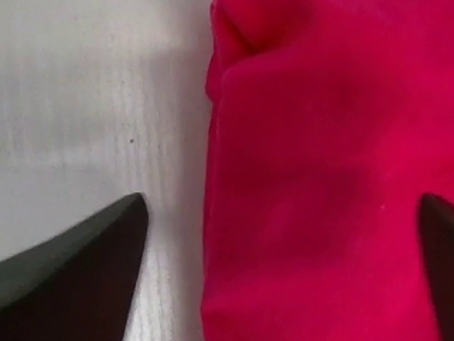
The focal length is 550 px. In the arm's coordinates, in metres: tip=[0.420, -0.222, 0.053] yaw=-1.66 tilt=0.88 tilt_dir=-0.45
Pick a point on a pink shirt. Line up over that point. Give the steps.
Pink shirt: at (396, 78)
Spot straight below the gripper: (255, 201)
Offset right in the image ≈ 0.035 m
Offset up in the image ≈ 0.036 m
Image right, in the arm's axes = (cos(yaw), sin(yaw)) = (cos(-1.66), sin(-1.66)) = (-0.089, -0.996)
Image up, in the arm's axes = (-sin(yaw), cos(yaw)) = (0.996, -0.089)
Move = offset right × image right + offset up × image up = 0.035 × (-0.089, -0.996) + 0.036 × (0.996, -0.089) = (0.033, -0.038) m
Target = tip + move = (0.420, -0.222) + (0.033, -0.038) = (0.453, -0.260) m
Length of the move = √(0.033² + (-0.038)²) = 0.050 m
Lined up already (within 0.02 m)? 0.050 ≥ 0.02, so no
